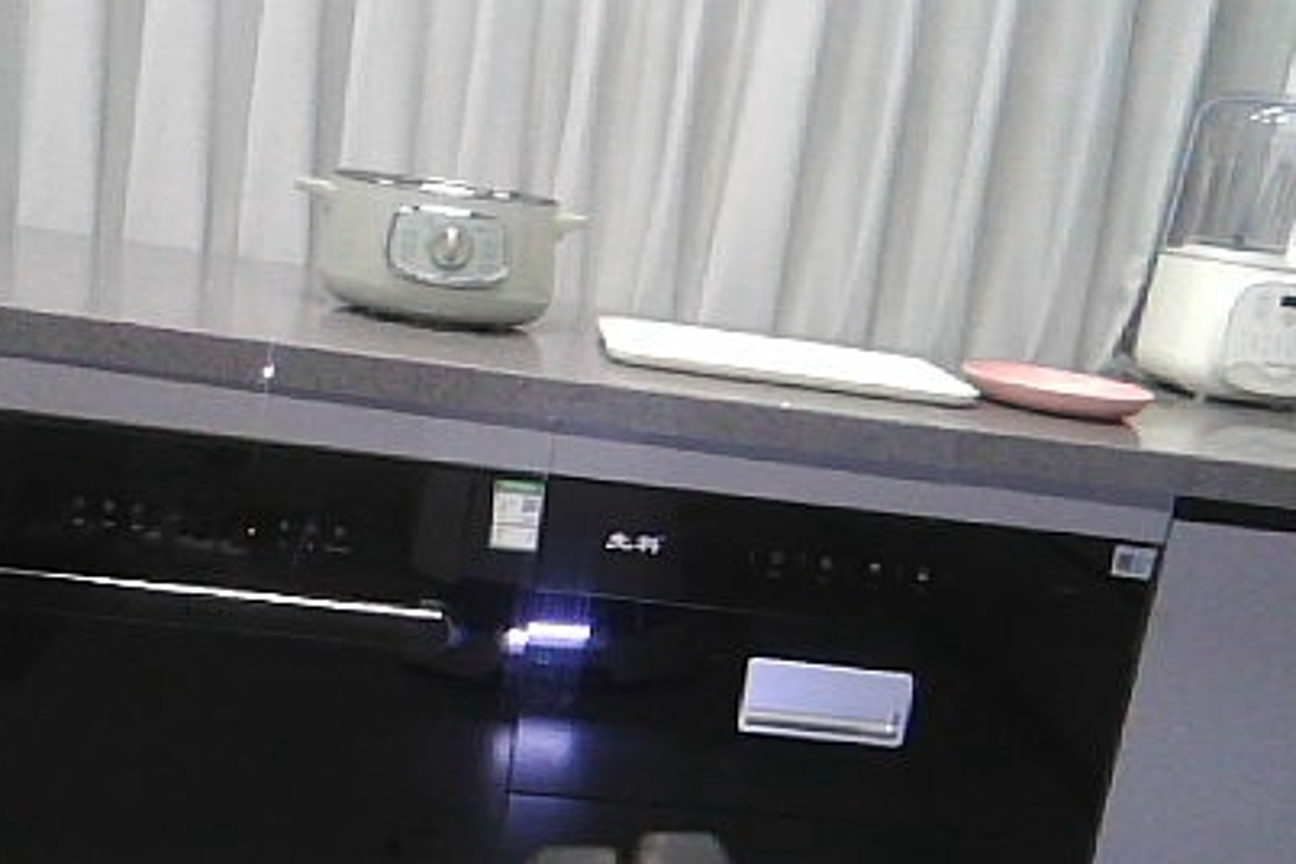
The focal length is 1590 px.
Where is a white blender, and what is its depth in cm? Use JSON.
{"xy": [1249, 269], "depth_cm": 188.6}
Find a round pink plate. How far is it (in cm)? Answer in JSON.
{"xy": [1033, 388], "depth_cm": 160.6}
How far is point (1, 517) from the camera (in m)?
1.397
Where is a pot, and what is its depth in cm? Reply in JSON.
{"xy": [417, 246], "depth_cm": 155.3}
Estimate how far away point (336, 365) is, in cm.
138.9
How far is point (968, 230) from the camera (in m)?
2.027
